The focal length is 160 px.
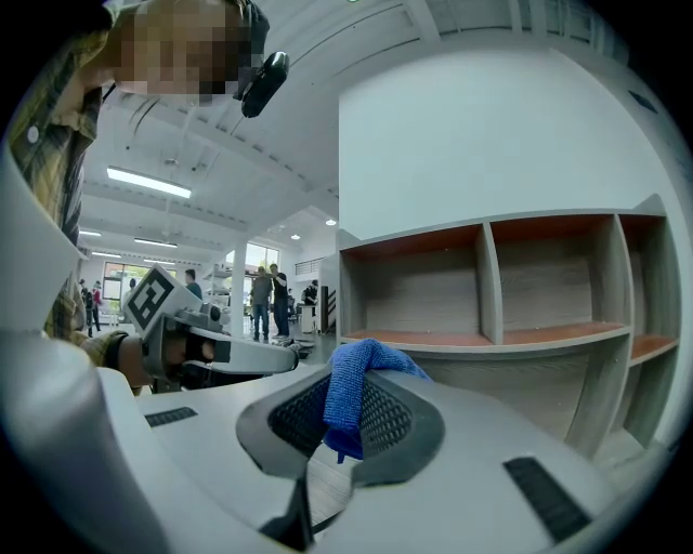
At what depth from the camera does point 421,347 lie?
0.26 meters

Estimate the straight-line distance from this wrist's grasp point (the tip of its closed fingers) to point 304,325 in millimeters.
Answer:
4423

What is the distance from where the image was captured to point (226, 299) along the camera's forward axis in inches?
129.88

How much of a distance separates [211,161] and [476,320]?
283.2 cm

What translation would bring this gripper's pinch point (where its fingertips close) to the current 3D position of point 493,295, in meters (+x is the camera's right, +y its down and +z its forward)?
(0.247, -0.027, 0.106)

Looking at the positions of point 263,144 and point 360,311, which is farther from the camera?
point 263,144

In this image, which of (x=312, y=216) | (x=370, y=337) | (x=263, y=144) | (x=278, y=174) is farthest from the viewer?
(x=312, y=216)

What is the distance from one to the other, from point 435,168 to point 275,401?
1.925 feet

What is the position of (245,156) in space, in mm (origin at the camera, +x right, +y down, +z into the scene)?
(-1139, -1400, 1402)

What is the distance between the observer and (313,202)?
2.42 metres

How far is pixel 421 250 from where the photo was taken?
382mm

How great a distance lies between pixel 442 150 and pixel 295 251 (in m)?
4.33

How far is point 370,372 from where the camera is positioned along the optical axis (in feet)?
0.29

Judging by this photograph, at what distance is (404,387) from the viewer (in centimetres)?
6.7

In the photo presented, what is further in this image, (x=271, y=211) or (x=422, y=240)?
(x=271, y=211)

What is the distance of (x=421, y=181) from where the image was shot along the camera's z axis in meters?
0.41

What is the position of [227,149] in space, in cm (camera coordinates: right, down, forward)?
(-128.4, -141.9, 125.2)

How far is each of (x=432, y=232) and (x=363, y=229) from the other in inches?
10.46

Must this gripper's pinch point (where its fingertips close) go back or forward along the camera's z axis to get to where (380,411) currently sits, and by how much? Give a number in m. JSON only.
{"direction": "back", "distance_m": 0.038}

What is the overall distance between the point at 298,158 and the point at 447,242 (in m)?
2.19

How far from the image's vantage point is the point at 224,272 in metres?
3.29

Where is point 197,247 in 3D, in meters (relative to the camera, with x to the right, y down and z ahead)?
(-3.642, -0.809, 3.140)

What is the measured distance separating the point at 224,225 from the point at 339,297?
360.0 centimetres

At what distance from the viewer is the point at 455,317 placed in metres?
0.34

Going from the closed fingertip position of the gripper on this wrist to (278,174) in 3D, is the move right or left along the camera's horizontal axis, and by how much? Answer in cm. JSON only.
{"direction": "left", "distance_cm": 86.8}

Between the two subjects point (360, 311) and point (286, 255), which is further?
point (286, 255)

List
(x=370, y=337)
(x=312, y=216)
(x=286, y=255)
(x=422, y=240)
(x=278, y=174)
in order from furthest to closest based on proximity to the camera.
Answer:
(x=286, y=255)
(x=312, y=216)
(x=278, y=174)
(x=370, y=337)
(x=422, y=240)
